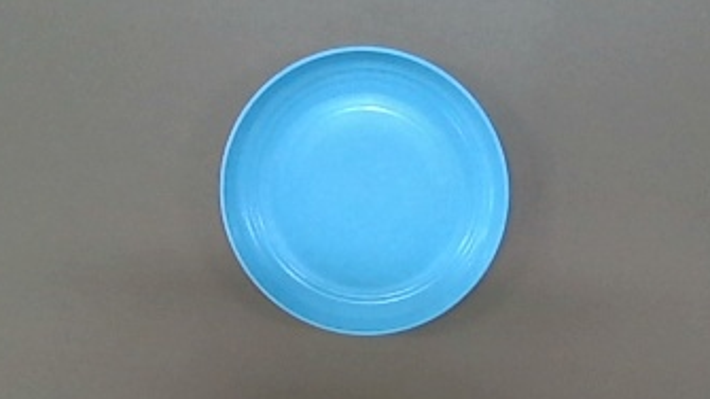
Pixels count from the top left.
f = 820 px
I'd like to know the width of the blue plate near (365, 177). (Unit: cm)

19.7

Distance of the blue plate near (365, 177) from the lens? (Unit: cm)

57.8

